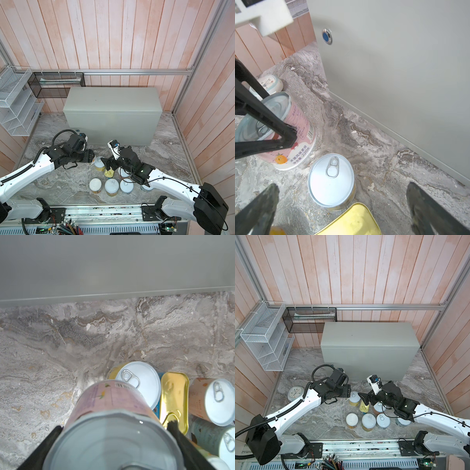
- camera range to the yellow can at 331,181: 206 millimetres
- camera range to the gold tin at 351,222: 185 millimetres
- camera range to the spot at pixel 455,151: 217 millimetres
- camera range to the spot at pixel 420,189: 86 millimetres
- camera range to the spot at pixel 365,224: 183 millimetres
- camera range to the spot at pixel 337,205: 188 millimetres
